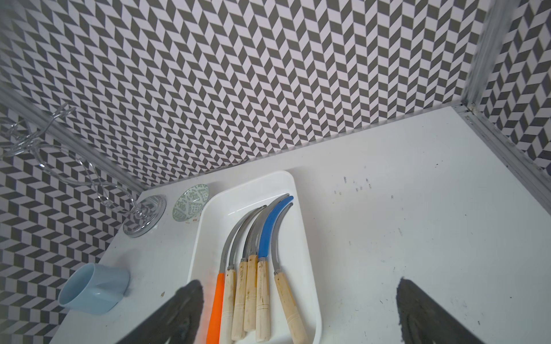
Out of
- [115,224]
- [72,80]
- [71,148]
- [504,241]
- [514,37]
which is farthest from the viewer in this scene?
[115,224]

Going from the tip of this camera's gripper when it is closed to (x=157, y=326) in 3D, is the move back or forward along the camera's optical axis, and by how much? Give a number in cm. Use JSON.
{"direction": "back", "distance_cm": 2.4}

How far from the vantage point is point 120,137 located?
24.95 inches

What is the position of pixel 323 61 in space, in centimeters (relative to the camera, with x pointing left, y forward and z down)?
(-8.8, 47.0, -26.6)

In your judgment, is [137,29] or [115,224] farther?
[115,224]

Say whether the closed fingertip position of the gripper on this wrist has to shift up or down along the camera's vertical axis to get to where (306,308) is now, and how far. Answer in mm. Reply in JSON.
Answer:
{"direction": "down", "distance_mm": 166}

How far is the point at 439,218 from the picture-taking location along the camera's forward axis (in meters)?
0.358

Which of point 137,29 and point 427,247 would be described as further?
point 137,29

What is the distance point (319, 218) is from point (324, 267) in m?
0.101

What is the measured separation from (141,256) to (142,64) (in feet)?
1.599

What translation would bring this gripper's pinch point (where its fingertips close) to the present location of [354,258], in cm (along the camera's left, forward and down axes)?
(-12.5, 26.9, 9.1)

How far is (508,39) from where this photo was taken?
388 millimetres

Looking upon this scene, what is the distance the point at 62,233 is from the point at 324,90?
869 mm

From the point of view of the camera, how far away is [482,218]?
336mm

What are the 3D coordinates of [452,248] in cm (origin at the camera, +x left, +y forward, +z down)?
(-27.9, 32.5, 11.0)

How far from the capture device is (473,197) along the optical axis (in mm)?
360

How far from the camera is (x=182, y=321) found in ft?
0.272

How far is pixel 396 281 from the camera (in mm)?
323

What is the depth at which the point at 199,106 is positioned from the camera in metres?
0.553

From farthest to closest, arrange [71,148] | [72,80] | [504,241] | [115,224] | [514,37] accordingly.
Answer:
1. [115,224]
2. [71,148]
3. [72,80]
4. [514,37]
5. [504,241]

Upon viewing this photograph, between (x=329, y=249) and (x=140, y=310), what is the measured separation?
46.7 cm

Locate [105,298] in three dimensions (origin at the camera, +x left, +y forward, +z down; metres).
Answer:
(0.442, 0.464, 0.272)

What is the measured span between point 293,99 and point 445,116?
39.6cm

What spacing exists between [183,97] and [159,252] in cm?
41.3

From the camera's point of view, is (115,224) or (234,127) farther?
(115,224)

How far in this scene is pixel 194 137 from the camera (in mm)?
631

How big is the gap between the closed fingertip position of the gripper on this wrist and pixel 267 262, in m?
0.344
